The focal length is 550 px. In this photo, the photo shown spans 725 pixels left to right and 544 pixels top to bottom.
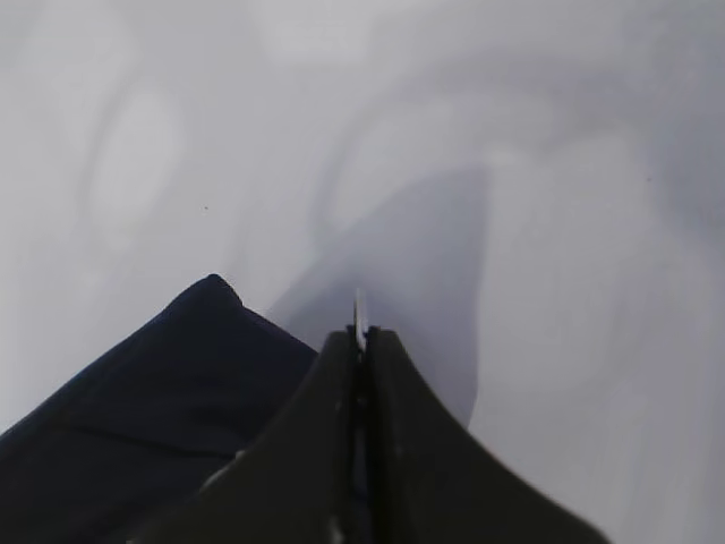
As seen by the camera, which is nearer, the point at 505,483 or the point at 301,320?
the point at 505,483

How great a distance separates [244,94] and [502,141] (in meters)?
0.17

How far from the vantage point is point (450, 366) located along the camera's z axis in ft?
0.86

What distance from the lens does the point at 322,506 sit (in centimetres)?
6.2

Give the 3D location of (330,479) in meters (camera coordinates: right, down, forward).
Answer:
(-0.004, 0.028, 0.068)

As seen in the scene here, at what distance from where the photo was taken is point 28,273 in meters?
0.38

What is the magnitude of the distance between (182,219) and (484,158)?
186 mm

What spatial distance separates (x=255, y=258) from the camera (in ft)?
1.04

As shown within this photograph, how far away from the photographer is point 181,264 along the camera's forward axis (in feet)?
1.11

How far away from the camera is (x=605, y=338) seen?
0.24 m

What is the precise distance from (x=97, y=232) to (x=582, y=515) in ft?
1.05

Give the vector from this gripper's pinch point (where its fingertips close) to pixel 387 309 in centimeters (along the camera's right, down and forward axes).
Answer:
(1.3, 0.4, 15.9)

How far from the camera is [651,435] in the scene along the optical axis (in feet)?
0.74

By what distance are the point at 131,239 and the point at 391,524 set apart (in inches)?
12.92

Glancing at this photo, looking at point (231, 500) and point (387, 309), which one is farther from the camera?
point (387, 309)

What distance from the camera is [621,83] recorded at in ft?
0.85

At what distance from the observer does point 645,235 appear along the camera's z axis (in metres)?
0.24

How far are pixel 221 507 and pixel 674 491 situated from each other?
220mm

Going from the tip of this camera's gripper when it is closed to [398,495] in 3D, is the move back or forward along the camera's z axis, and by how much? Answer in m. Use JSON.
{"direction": "back", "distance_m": 0.056}

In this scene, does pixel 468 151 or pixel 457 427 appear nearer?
pixel 457 427

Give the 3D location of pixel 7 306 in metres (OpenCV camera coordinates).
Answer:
(-0.241, 0.037, 0.377)

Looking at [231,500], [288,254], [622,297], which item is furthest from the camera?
[288,254]

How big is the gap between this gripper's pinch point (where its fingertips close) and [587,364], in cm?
15.5

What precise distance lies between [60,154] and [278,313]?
21.9 cm

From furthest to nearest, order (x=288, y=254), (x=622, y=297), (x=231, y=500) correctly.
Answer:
1. (x=288, y=254)
2. (x=622, y=297)
3. (x=231, y=500)

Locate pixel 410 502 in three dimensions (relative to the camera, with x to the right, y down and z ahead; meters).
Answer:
(0.005, 0.028, 0.062)

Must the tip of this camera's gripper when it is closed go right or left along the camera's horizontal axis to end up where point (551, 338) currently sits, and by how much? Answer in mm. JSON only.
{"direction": "right", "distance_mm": 84}
